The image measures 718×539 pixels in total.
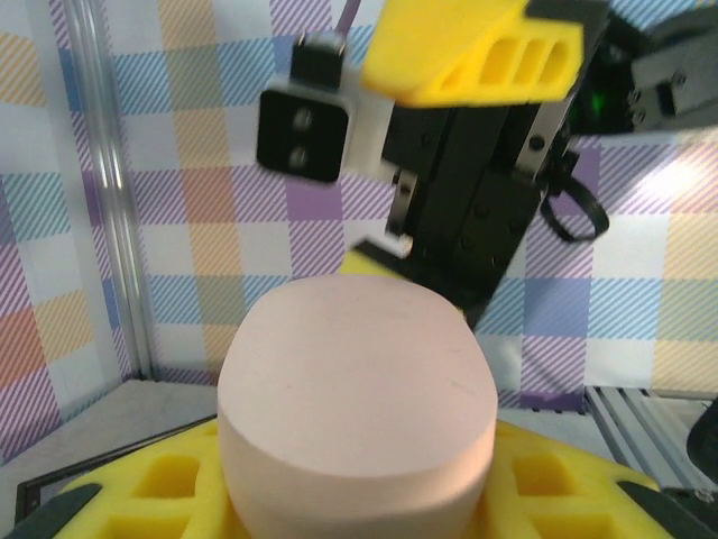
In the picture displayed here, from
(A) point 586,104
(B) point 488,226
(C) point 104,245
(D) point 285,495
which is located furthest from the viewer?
(C) point 104,245

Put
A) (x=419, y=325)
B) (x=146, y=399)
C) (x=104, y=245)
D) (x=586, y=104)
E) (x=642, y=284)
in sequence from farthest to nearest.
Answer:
(x=104, y=245), (x=146, y=399), (x=642, y=284), (x=586, y=104), (x=419, y=325)

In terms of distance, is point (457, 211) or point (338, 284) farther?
point (457, 211)

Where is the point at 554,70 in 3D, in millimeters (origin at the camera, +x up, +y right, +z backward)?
(52, 53, -114)

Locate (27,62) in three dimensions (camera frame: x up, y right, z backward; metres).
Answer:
(0.282, -0.440, -0.591)

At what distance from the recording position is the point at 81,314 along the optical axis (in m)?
0.682

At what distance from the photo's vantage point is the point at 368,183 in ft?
2.121

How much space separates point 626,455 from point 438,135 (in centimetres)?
49.4

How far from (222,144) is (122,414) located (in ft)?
1.397

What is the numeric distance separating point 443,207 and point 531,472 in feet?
0.435

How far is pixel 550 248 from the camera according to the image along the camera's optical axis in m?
0.612

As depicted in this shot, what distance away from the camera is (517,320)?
644 millimetres

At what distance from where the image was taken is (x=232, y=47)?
0.640m

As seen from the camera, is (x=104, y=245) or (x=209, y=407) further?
(x=104, y=245)

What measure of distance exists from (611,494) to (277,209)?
660mm

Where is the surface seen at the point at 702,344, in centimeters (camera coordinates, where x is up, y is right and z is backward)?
(-10.0, 47.9, -59.6)

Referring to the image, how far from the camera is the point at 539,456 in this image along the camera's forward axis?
0.216ft

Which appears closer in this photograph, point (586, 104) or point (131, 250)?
point (586, 104)

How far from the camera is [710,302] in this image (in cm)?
58.3

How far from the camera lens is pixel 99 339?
2.353ft

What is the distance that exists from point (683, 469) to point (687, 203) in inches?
12.77

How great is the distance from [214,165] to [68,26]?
28.7 cm

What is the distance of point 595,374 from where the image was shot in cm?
63.6
